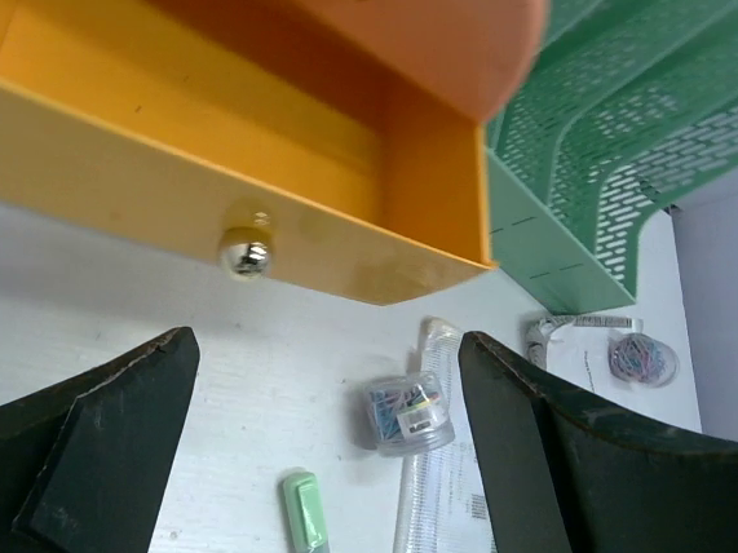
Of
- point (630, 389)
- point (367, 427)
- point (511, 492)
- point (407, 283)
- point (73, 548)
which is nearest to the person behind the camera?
point (73, 548)

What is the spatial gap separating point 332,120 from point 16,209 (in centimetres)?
18.6

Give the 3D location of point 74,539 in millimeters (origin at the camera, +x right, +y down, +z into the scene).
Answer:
(-51, 45, 83)

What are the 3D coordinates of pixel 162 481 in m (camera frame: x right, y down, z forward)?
(-0.051, 0.051, 0.122)

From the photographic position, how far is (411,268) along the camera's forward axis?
23.2 centimetres

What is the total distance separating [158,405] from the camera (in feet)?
0.394

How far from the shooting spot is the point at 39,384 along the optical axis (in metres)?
0.261

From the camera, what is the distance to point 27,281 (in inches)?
10.57

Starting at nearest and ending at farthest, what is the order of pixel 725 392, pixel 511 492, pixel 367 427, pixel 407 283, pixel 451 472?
pixel 511 492, pixel 407 283, pixel 367 427, pixel 451 472, pixel 725 392

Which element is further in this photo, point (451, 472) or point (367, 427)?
point (451, 472)

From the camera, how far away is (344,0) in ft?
0.650

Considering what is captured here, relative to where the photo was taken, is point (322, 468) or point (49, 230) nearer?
point (49, 230)

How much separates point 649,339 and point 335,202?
0.497 meters

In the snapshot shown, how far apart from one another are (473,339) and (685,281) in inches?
37.42

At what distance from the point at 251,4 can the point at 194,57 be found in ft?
0.173

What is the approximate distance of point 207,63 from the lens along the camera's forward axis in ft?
0.828

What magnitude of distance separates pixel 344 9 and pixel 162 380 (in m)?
0.161

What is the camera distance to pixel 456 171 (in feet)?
0.883

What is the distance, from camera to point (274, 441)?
33.7cm

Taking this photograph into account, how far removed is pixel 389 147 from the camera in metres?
0.314

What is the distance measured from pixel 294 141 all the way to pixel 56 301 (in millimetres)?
161

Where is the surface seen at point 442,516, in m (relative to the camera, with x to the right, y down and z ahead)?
(0.060, 0.195, 0.410)

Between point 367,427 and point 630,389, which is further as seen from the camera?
point 630,389
